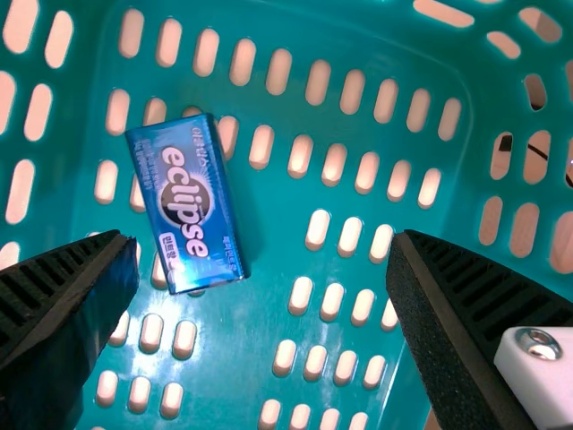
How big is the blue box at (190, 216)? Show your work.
Real span ≈ 8.0 cm
Edges: (168, 121), (207, 287)
Apparent span = √((207 - 168)² + (287 - 121)²) = 171 px
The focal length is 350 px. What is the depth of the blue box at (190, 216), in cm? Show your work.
Distance = focal length · real span / apparent span = 350 · 8.0 / 171 = 16.4 cm
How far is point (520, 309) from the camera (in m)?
0.075
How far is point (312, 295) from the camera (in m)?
0.190
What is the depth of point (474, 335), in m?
0.071
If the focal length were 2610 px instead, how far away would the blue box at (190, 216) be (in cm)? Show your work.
Distance = focal length · real span / apparent span = 2610 · 8.0 / 171 = 122.1 cm
